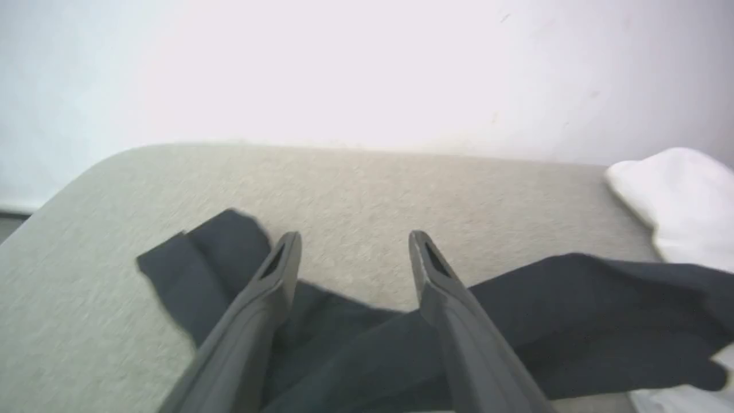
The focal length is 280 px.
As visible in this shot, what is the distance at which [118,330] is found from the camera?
6.98 inches

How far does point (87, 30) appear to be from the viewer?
398 millimetres

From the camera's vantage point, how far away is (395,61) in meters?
0.388

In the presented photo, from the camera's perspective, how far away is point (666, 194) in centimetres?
22.1

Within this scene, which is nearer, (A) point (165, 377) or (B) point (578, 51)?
(A) point (165, 377)

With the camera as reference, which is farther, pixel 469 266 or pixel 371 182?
pixel 371 182

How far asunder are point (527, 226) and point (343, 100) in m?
0.316

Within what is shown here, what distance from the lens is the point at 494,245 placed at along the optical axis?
0.228 metres

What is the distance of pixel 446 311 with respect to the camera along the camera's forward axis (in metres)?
0.070

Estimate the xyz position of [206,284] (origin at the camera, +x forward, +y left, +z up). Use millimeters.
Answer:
(176, 99, -53)

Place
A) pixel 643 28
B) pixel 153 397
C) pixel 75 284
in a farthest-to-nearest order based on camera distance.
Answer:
pixel 643 28
pixel 75 284
pixel 153 397

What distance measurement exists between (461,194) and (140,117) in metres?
0.570

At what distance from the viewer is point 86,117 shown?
1.688 ft

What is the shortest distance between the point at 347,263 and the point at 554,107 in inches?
15.41

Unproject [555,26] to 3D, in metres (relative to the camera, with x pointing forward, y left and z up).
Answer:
(0.332, -0.232, 0.213)

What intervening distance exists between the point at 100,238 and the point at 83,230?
0.028 metres

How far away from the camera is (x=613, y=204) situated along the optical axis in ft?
0.910

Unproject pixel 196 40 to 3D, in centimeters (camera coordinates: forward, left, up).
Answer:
(39.6, 24.2, 23.1)

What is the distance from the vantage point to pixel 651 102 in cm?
37.8

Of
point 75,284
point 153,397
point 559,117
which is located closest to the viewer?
point 153,397

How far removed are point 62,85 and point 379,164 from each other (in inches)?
23.36

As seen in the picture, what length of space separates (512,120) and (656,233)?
0.257 meters

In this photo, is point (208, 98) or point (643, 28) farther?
point (208, 98)
